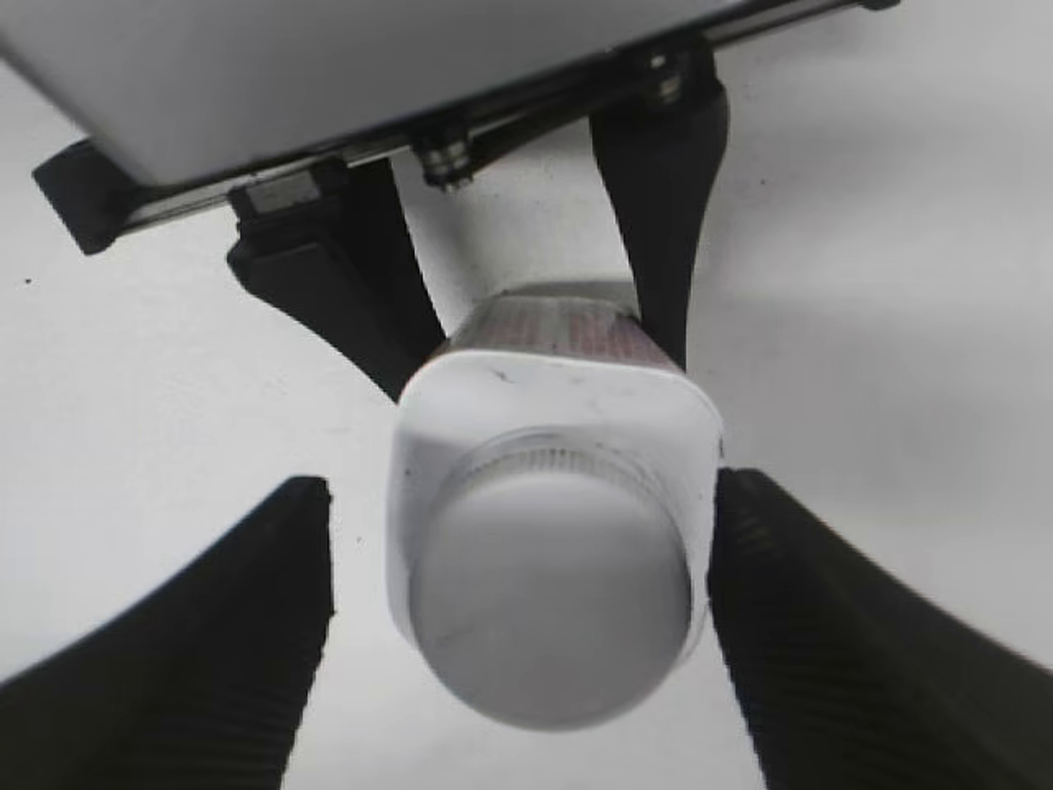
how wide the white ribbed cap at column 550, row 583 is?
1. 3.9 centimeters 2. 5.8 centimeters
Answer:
1.
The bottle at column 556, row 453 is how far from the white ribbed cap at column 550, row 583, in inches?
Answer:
0.7 inches
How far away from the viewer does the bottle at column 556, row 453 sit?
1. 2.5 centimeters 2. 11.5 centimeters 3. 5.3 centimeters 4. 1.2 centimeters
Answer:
2.
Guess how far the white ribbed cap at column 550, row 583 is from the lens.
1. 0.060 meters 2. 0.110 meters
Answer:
2.
